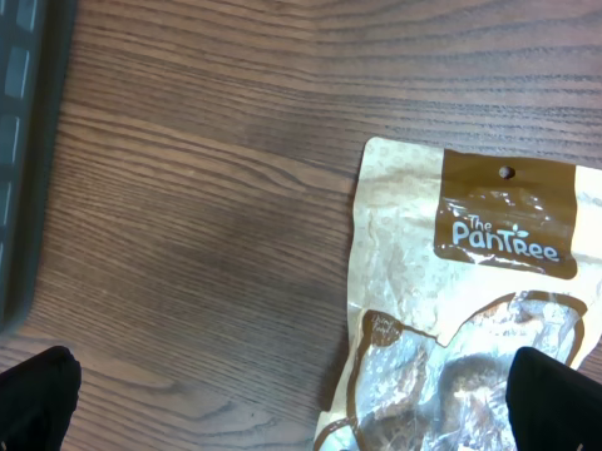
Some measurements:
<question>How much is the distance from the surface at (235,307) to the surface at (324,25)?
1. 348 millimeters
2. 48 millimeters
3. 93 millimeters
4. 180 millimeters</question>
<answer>4. 180 millimeters</answer>
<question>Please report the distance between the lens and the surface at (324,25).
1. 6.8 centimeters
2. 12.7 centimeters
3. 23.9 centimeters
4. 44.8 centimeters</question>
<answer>3. 23.9 centimeters</answer>
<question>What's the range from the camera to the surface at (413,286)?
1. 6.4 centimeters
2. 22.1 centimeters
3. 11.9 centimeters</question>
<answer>2. 22.1 centimeters</answer>
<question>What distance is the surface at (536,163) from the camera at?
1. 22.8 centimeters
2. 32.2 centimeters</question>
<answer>1. 22.8 centimeters</answer>
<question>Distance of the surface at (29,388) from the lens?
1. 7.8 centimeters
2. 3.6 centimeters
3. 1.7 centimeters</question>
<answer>1. 7.8 centimeters</answer>
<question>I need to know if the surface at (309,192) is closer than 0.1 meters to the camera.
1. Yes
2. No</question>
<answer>2. No</answer>
